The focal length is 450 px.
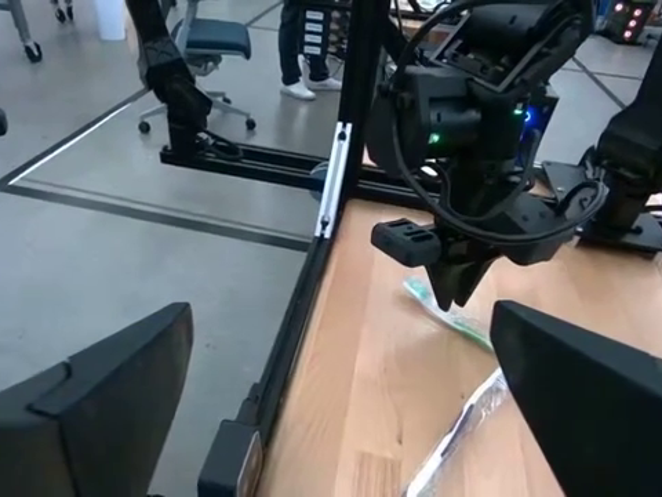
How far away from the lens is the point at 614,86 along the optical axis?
159.68 inches

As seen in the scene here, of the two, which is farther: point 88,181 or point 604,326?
point 88,181

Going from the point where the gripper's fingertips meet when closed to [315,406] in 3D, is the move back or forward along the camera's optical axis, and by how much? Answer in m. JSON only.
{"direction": "forward", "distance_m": 0.261}

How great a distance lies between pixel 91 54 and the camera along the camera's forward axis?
354.5 cm

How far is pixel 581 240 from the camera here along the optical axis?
0.608 m

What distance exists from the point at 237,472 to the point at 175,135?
0.504 m

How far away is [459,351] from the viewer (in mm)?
435

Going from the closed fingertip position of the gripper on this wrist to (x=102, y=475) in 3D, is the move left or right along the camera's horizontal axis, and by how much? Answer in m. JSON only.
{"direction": "left", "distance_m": 0.039}

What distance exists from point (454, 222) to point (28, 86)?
3.559 metres

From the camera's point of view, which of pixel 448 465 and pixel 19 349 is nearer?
pixel 448 465

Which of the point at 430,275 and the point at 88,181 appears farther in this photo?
the point at 88,181

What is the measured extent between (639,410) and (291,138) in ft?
8.753

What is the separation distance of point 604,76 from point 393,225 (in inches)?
192.59

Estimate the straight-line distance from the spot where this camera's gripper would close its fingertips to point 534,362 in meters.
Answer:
0.041

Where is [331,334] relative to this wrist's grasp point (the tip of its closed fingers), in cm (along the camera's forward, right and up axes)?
(32.4, -0.4, -6.5)

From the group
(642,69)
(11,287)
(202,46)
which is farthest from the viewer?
(642,69)

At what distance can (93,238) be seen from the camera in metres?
1.793

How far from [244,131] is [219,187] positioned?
2.003 feet

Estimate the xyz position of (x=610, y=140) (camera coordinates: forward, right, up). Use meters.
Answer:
(0.556, 0.336, 0.131)

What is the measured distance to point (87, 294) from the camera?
154.9cm

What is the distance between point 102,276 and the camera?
1.630 m

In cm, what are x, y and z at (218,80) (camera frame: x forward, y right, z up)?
(327.8, -84.1, 125.0)

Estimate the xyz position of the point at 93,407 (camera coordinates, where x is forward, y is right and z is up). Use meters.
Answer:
(0.063, -0.034, -0.023)

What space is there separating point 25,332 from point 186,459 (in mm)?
722

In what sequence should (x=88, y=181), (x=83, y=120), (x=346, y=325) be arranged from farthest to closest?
(x=83, y=120) → (x=88, y=181) → (x=346, y=325)

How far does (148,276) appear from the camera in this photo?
1657 millimetres

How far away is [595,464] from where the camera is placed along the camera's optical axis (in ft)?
0.256
